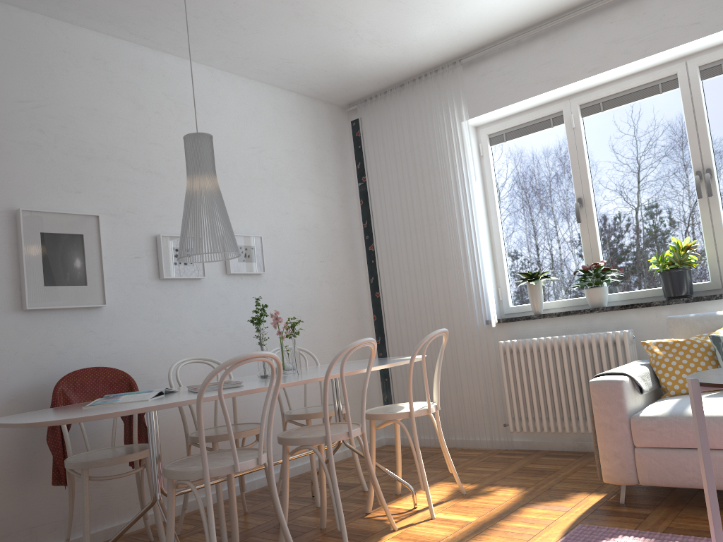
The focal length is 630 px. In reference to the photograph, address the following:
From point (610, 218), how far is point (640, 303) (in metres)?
0.69

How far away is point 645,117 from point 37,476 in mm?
4191

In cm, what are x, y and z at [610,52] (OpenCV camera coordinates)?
(161, -148, 404)

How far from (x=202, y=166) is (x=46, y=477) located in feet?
5.82

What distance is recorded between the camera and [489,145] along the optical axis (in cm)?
485

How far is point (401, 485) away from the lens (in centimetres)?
360

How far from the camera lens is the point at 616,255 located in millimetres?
4272

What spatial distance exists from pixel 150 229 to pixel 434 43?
7.66ft

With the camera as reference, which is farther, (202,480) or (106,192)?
(106,192)

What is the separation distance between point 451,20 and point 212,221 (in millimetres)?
2291

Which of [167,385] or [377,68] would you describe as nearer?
[167,385]

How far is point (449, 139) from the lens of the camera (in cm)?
471

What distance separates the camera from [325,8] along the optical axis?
12.4 ft

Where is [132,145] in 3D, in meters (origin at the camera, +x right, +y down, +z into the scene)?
(-1.40, -0.83, 3.82)

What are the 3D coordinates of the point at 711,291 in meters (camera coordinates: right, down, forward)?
(2.17, 0.06, 3.88)

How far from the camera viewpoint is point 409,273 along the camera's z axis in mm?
4962

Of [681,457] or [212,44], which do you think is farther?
[212,44]

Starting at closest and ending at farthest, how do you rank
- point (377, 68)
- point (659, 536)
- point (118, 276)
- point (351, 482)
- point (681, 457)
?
point (659, 536) → point (681, 457) → point (118, 276) → point (351, 482) → point (377, 68)

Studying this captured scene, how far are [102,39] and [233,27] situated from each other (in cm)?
78

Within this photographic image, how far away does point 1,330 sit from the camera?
10.2 ft

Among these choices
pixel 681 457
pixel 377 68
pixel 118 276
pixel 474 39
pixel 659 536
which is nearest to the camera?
pixel 659 536

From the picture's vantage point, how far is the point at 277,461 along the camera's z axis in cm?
311

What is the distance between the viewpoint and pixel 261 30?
395cm
